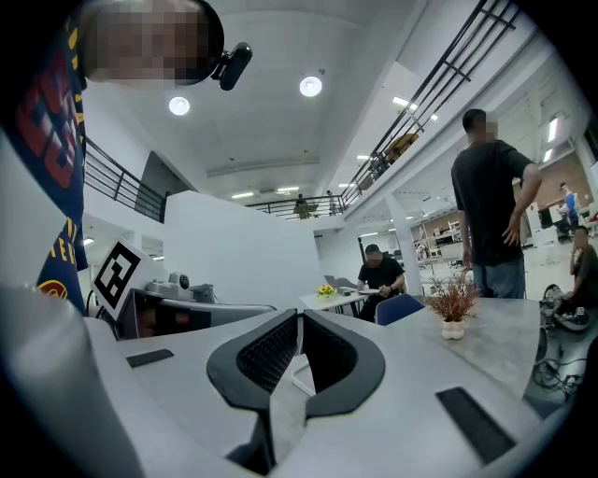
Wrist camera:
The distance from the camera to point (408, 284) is 244.2 cm.
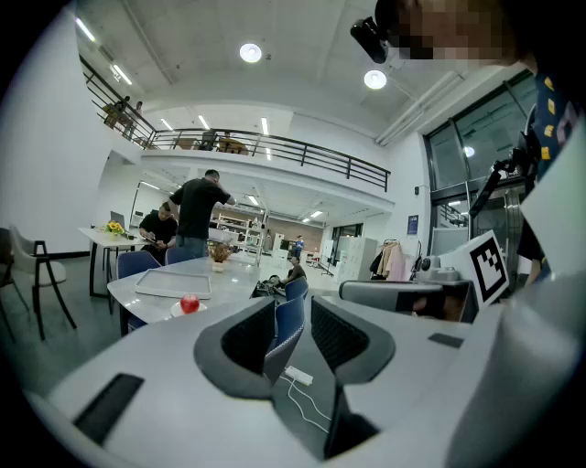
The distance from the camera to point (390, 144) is 350.6 cm.
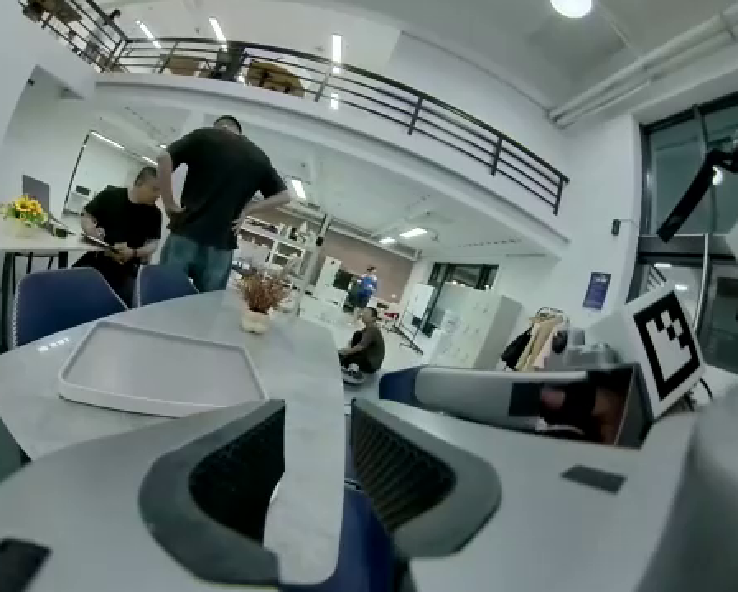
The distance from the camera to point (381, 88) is 269.8 cm.
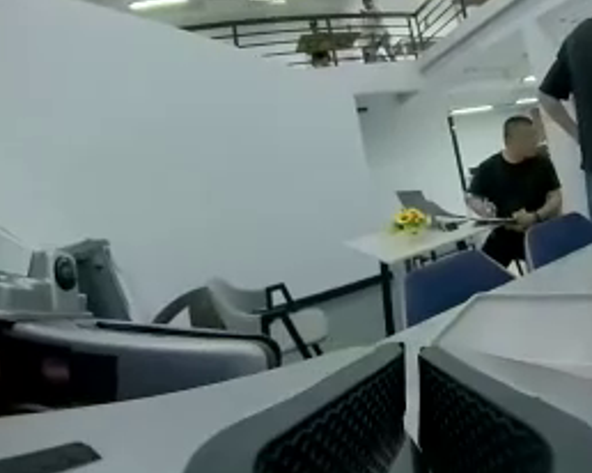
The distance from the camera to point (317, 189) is 325.7 cm.
